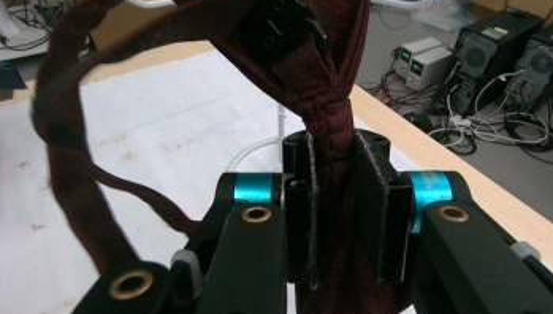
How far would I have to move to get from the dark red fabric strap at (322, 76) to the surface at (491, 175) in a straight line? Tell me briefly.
Looks like 139.5 centimeters.
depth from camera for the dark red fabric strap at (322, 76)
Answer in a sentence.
I'd estimate 9.9 centimeters.
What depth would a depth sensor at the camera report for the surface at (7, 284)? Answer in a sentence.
Its depth is about 28.8 centimeters.
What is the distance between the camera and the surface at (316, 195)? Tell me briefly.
Looks like 8.4 centimeters.
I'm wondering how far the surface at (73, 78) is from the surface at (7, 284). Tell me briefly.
Roughly 27.4 centimeters.
